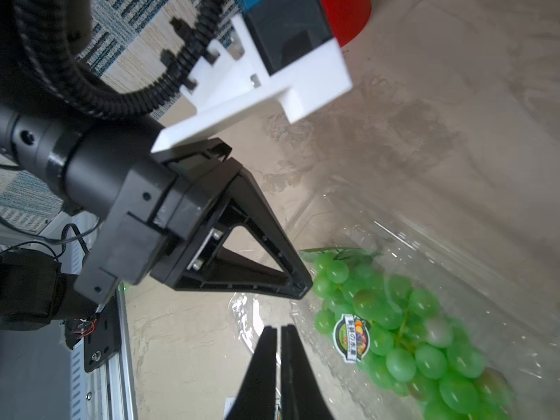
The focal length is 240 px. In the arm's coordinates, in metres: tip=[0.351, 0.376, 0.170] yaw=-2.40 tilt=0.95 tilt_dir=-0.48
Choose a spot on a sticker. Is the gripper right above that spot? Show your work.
Sticker: at (351, 328)
Where the gripper would land: (351, 329)
Offset right in the picture ≈ 0.017 m
Offset up in the picture ≈ 0.004 m
Picture right, in the arm's axes = (cos(yaw), sin(yaw)) = (cos(-2.40), sin(-2.40)) = (-0.737, -0.675)
Picture up, in the arm's axes = (-sin(yaw), cos(yaw)) = (0.675, -0.737)
Move = offset right * picture right + offset up * picture up = 0.017 * (-0.737, -0.675) + 0.004 * (0.675, -0.737) = (-0.010, -0.014) m
Target = tip + move = (0.351, 0.376) + (-0.010, -0.014) = (0.341, 0.362) m
Distance to move = sqrt((-0.010)^2 + (-0.014)^2) = 0.017 m
Lined up (within 0.02 m)? 0.017 < 0.02, so yes
